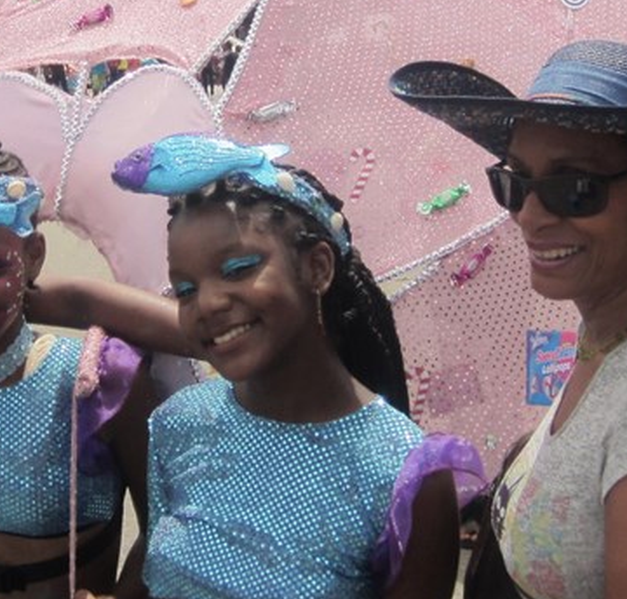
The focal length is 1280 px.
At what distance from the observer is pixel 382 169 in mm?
2435

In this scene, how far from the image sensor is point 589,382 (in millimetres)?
1460

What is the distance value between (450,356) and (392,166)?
0.41 meters

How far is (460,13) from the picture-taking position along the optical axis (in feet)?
7.81

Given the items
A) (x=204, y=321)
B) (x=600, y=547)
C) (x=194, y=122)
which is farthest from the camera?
(x=194, y=122)

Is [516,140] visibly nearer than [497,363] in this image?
Yes

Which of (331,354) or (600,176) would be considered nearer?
(600,176)

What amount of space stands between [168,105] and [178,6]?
293 millimetres

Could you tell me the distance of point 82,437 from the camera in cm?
179

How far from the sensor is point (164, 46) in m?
2.52

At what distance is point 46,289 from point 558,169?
85 cm

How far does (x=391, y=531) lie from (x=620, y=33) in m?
1.17

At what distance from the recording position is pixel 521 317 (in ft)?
8.47

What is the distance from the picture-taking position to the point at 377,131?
7.95ft

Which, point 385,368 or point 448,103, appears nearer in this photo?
point 448,103

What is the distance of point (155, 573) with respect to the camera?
1695 mm

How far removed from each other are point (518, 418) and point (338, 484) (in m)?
1.08

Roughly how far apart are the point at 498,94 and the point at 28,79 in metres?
1.21

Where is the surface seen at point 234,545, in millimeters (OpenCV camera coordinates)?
(-102, 314, 1637)

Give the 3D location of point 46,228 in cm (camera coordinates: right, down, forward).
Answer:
(-216, -57, 1017)

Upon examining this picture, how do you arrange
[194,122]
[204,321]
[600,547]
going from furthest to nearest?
[194,122], [204,321], [600,547]

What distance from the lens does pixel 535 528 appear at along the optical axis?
55.4 inches

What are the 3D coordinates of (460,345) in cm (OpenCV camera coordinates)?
(29, 9, 259)
